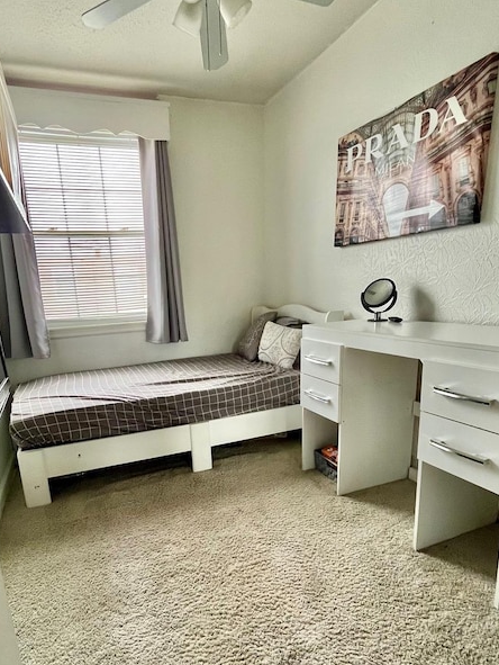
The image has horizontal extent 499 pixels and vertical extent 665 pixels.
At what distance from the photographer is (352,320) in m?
2.55

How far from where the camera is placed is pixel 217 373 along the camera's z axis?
268cm

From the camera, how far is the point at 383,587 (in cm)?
135

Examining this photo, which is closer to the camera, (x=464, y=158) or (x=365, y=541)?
(x=365, y=541)

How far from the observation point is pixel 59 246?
2.88m

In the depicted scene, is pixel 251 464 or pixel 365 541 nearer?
pixel 365 541

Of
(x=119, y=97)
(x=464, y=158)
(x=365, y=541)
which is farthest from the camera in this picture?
(x=119, y=97)

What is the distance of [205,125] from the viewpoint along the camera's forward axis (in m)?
3.28

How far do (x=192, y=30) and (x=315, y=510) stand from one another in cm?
227

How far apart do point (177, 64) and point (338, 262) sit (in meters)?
1.67

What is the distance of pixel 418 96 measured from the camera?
2120 mm

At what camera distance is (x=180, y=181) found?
322cm

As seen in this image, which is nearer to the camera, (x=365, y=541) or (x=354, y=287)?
(x=365, y=541)

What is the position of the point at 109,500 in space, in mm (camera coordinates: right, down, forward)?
(-791, 949, 1948)

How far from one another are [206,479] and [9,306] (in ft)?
6.07

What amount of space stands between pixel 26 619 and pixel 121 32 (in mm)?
2922

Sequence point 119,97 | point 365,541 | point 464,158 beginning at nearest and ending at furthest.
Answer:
point 365,541, point 464,158, point 119,97

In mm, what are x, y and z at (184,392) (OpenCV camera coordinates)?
(-401, 378, 2242)

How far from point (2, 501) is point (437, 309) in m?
2.52

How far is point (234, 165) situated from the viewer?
11.1 ft

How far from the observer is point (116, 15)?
1786 mm

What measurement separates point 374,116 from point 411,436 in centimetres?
179

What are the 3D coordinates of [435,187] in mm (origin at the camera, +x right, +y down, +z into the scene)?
(868, -659, 2039)
